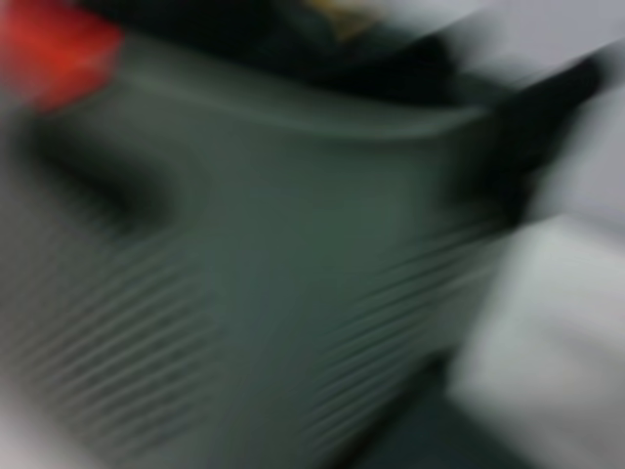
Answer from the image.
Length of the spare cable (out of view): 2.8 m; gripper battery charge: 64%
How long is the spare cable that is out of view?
2.8 m
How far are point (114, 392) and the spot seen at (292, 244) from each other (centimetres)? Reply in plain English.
Measured in 3D, the distance from point (114, 392) to the spot seen at (292, 244) is 13.2 cm.
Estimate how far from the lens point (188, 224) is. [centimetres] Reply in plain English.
From the lens, point (188, 224) is about 24.0 cm away.
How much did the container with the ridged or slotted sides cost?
Can't tell from the photo
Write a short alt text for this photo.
A very blurry close-up of a dark container with rows of slots or ridges on its sides.
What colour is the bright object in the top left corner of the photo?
Red
